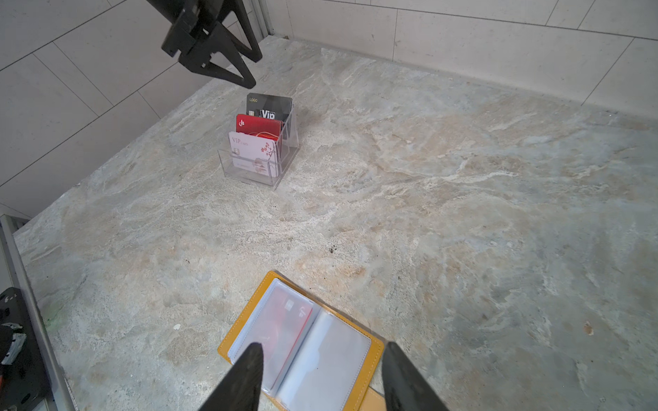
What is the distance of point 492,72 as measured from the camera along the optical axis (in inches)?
17.81

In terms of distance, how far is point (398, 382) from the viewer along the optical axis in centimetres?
7.1

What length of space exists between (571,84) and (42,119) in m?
0.94

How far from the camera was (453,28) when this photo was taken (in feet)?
1.47

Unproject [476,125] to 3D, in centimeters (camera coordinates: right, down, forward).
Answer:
(23.1, -11.6, 39.1)

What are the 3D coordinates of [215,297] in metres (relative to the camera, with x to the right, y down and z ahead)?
(-0.150, 0.114, 0.298)

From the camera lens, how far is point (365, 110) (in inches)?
17.74

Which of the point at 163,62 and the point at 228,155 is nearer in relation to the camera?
the point at 228,155

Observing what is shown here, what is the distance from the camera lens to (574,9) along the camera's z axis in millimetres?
355

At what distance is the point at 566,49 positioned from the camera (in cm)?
38.1

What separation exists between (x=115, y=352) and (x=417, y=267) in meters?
0.39

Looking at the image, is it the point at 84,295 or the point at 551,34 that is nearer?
the point at 84,295

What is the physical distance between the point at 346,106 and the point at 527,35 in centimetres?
28.8

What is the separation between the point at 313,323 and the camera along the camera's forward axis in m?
0.26

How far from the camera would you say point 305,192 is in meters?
0.37

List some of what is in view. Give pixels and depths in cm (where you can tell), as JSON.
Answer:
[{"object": "clear tiered stand", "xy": [281, 169]}, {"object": "white card", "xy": [252, 151], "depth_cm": 38.0}, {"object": "red credit card", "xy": [285, 322], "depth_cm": 25.8}, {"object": "card holder", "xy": [332, 358], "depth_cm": 23.7}]

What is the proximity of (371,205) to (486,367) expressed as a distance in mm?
205

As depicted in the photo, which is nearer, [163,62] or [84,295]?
[84,295]
